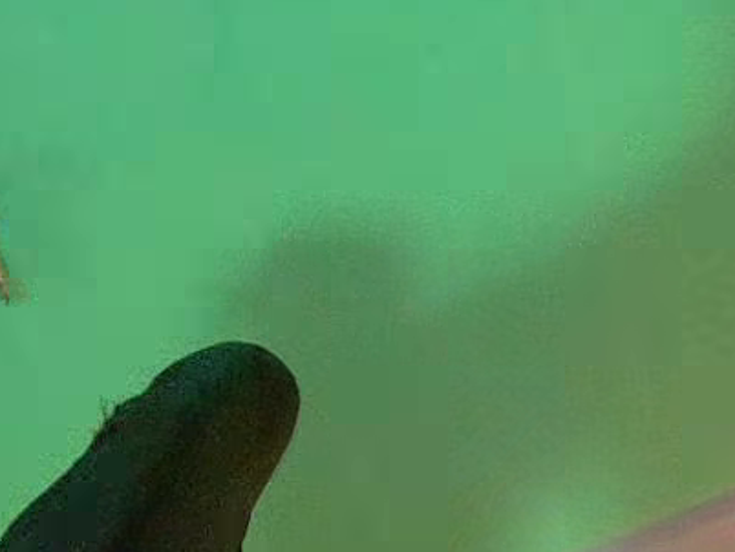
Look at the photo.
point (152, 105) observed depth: 18.6 cm
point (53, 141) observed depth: 18.7 cm
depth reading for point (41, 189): 19.0 cm
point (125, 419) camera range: 7.9 cm
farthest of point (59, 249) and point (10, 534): point (59, 249)
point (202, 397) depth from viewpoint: 8.0 cm
